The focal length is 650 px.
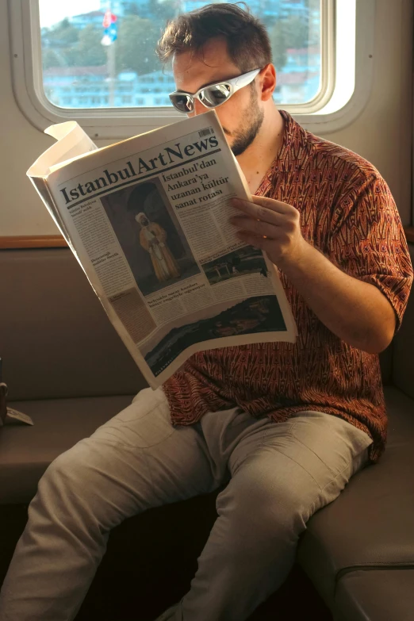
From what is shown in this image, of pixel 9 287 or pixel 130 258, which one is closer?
pixel 130 258

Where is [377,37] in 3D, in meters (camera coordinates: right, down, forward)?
(0.61, -0.98, 2.35)

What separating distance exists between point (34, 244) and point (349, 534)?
4.63 ft

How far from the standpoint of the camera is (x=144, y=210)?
1.21 metres

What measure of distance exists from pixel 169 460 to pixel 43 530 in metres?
0.31

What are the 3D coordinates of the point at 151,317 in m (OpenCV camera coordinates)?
(-0.11, 0.01, 1.31)

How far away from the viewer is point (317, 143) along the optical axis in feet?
5.06

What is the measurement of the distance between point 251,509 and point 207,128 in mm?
691

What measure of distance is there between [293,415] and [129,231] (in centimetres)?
54

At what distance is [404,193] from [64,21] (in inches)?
54.6

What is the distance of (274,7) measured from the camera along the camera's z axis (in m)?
2.46

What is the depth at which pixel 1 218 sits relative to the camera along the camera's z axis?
2.30 m

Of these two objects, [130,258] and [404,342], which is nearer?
[130,258]

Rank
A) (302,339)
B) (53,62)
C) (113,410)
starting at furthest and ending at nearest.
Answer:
(53,62), (113,410), (302,339)

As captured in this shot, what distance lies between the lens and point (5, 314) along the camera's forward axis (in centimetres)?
210

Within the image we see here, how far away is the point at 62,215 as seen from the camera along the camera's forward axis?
3.98 feet

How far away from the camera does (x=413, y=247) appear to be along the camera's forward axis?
6.78 ft

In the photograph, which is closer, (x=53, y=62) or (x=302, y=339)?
(x=302, y=339)

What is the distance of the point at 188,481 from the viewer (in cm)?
147

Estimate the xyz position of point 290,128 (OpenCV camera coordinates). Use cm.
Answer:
(20, -43, 156)

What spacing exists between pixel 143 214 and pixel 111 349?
997mm

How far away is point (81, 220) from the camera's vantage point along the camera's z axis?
48.2 inches

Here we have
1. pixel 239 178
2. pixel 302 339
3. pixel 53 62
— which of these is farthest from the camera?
pixel 53 62
